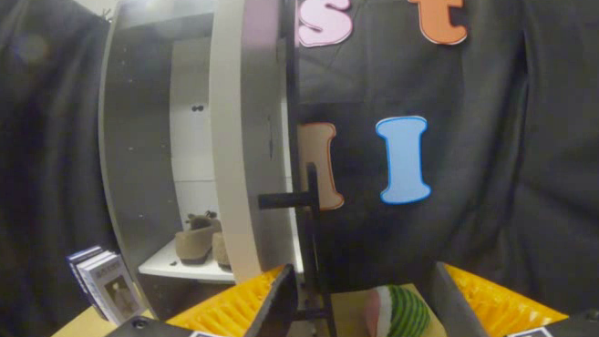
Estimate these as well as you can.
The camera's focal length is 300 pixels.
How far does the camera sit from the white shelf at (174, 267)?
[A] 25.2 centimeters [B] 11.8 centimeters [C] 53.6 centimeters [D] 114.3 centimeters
[C] 53.6 centimeters
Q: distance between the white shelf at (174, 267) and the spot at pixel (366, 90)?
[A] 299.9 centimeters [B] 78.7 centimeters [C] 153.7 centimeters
[B] 78.7 centimeters
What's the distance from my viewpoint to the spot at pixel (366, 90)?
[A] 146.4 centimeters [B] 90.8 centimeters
[B] 90.8 centimeters
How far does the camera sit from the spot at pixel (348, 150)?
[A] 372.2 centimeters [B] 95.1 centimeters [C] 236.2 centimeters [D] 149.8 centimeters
[B] 95.1 centimeters
